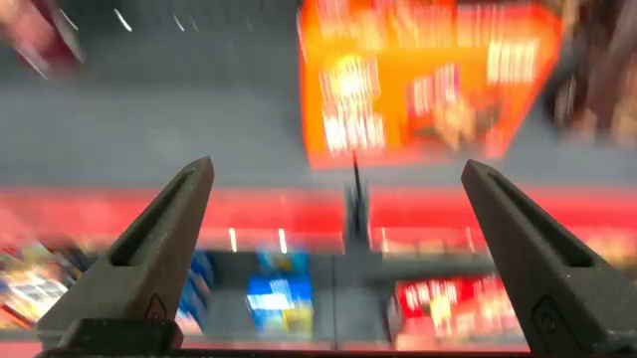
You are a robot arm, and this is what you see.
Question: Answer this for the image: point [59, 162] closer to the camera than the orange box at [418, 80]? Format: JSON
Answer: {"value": false}

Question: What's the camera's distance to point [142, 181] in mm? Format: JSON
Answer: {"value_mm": 260}

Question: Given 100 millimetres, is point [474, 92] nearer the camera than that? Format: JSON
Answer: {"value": false}

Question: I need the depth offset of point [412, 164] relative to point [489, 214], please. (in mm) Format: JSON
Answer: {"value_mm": 163}

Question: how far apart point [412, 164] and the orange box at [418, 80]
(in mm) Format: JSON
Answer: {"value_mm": 71}

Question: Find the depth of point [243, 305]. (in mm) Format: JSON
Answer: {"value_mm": 597}

